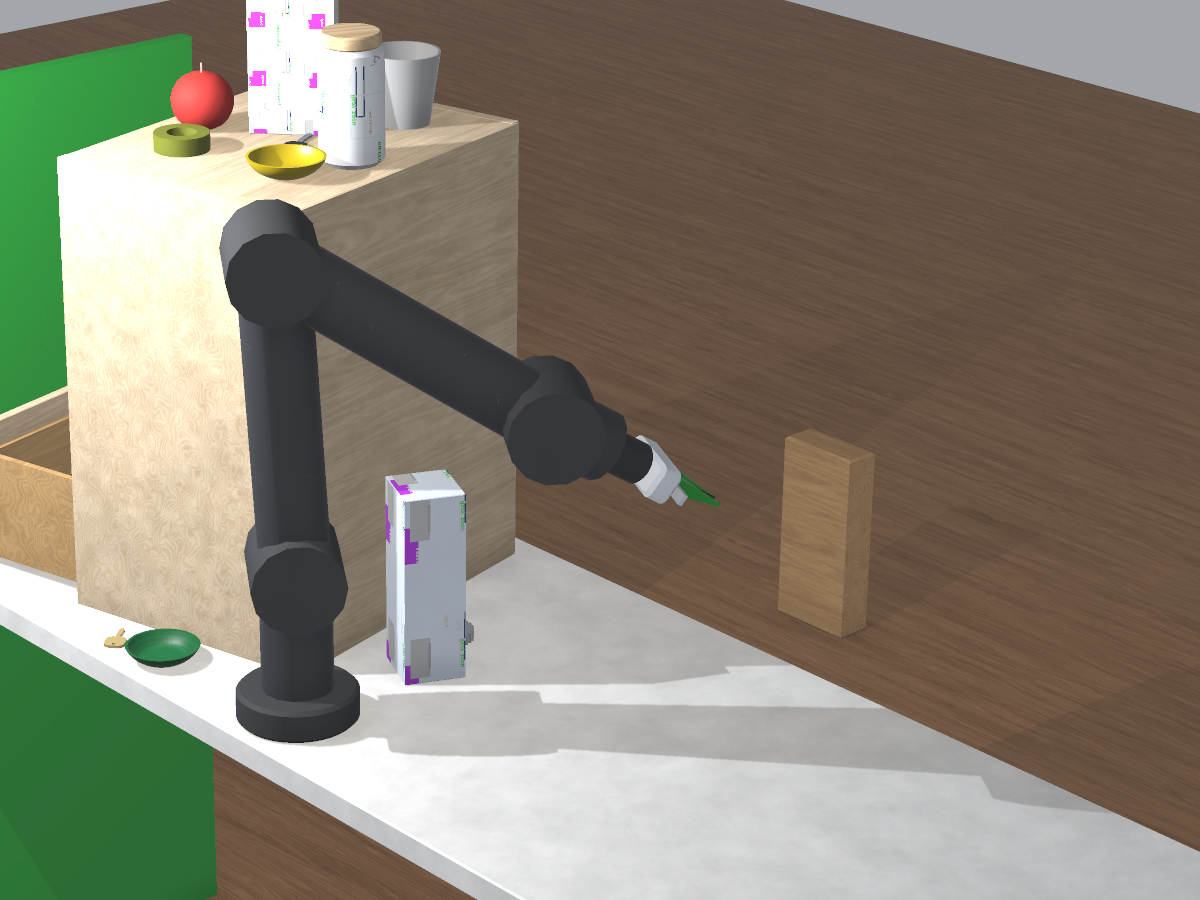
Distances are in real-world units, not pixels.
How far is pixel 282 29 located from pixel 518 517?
233.2 cm

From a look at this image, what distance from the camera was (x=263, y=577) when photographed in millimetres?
3255

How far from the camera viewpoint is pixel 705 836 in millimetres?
3159

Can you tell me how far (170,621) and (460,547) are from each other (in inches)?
14.05

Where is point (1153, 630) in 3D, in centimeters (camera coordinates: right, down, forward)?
(90.0, 29.3, 534.7)

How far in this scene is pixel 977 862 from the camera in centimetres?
312.2

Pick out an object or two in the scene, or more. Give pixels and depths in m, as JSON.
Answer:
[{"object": "key", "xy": [116, 640], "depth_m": 3.527}, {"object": "jar", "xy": [351, 95], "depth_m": 3.367}]

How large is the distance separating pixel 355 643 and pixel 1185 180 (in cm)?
445.1

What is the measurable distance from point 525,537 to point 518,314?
111.8cm

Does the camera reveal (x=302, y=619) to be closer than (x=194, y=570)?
Yes

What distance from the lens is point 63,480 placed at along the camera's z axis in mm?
3602

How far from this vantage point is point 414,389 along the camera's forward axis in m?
3.52

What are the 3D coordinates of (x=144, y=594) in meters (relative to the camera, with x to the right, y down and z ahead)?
(-0.492, 0.156, 3.555)

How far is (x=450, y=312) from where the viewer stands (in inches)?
139.44

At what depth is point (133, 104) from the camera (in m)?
4.02

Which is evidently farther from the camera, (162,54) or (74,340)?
(162,54)

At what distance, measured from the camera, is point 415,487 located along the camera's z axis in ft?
11.16

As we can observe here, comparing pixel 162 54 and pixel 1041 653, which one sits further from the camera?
pixel 1041 653
